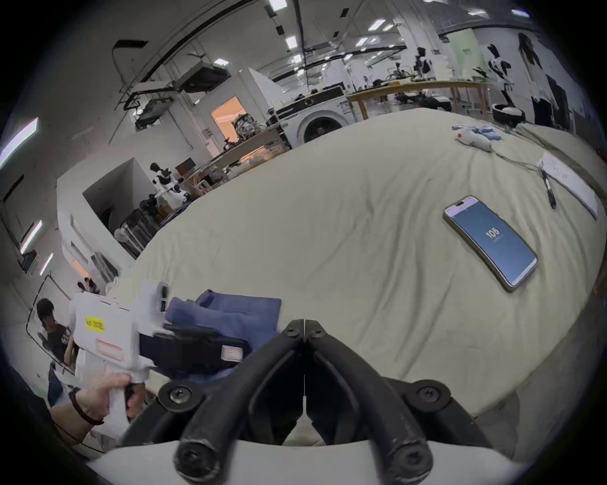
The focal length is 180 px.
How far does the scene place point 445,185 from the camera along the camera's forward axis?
0.245 m

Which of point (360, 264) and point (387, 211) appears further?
point (387, 211)

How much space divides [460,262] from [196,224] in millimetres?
817

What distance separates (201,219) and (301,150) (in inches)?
22.93

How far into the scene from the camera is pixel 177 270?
17.55 inches

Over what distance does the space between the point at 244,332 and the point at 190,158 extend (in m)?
6.411

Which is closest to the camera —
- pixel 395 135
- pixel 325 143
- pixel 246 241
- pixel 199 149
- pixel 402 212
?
pixel 402 212

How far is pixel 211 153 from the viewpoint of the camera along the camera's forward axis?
515.1 centimetres

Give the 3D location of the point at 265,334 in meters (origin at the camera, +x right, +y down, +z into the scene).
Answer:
(-0.047, 0.114, 0.202)

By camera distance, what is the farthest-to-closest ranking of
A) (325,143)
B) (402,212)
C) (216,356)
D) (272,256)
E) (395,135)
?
(325,143), (395,135), (272,256), (402,212), (216,356)

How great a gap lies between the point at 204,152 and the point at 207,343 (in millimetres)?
6745

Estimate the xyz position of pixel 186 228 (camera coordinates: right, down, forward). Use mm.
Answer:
(-528, -66, 702)

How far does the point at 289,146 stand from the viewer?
1421 millimetres

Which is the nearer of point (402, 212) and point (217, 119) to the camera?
point (402, 212)

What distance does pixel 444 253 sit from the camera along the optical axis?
0.178 metres

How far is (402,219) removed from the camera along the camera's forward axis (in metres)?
0.243

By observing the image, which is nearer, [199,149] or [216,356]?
[216,356]

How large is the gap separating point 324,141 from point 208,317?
2.765 feet

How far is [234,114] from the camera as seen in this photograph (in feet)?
16.227

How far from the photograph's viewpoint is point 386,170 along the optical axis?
358 millimetres

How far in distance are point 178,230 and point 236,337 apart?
0.795m

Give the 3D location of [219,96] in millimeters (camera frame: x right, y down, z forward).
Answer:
(-2887, -5020, 4389)

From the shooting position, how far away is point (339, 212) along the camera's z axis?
1.059ft
